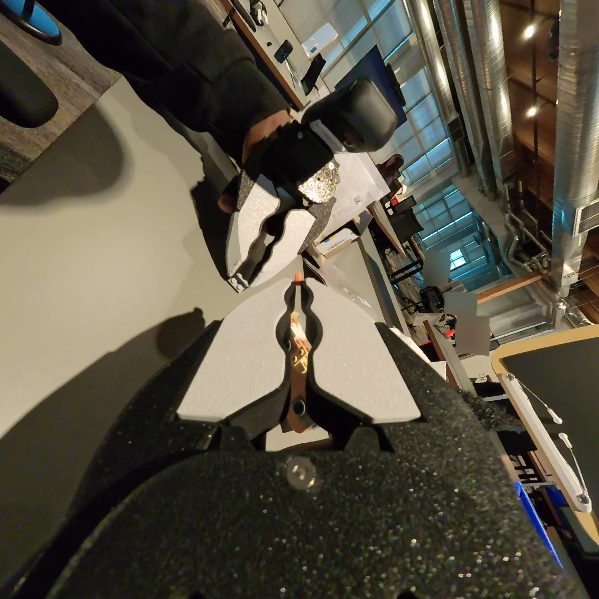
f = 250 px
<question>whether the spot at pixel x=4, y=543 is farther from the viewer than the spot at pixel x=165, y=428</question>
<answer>yes</answer>
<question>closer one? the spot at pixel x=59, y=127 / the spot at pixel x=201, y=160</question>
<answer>Going with the spot at pixel x=201, y=160.</answer>
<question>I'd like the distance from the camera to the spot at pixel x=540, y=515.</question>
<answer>Estimated at 2603 millimetres.</answer>
